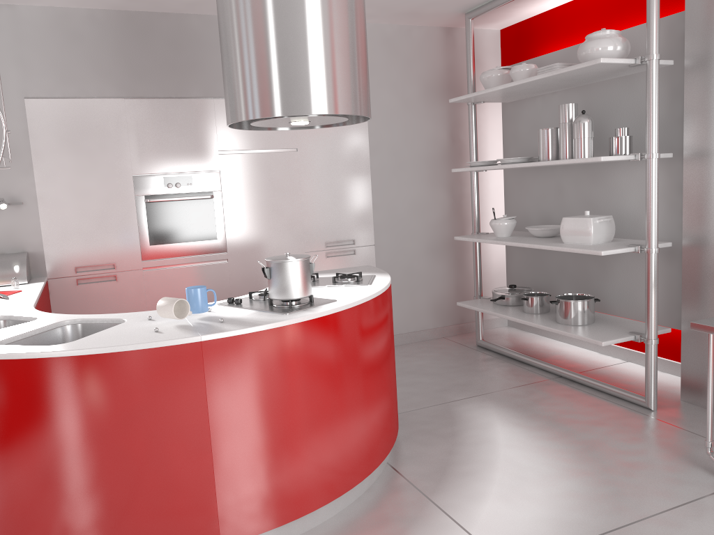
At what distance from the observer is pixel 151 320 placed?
2.44 metres

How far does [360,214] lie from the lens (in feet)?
16.3

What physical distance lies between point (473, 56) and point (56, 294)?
344 cm

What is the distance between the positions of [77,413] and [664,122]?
3.39 metres

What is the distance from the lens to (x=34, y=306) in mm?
2999

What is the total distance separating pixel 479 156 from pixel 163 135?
103 inches

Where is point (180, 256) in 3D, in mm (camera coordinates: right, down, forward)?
(-1264, -77, 4420)

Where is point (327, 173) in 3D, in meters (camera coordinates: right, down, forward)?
(-0.23, -0.73, 4.80)

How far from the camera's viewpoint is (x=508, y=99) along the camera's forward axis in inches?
180

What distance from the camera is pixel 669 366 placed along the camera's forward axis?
4077 millimetres

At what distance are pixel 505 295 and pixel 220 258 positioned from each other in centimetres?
211

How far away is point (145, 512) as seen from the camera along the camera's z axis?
7.03 feet

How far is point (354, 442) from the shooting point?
2.61m

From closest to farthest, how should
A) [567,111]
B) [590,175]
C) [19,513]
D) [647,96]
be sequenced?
[19,513], [647,96], [567,111], [590,175]

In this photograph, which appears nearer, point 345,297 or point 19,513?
point 19,513

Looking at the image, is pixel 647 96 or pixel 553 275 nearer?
pixel 647 96

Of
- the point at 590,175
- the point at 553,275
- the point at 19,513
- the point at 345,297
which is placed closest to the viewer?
the point at 19,513

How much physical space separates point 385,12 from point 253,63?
2408 mm

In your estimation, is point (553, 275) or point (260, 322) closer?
point (260, 322)

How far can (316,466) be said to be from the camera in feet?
8.01

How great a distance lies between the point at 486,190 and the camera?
5416 mm

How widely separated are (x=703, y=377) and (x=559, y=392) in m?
0.80

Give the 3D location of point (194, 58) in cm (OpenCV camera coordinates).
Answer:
(-113, -146, 432)
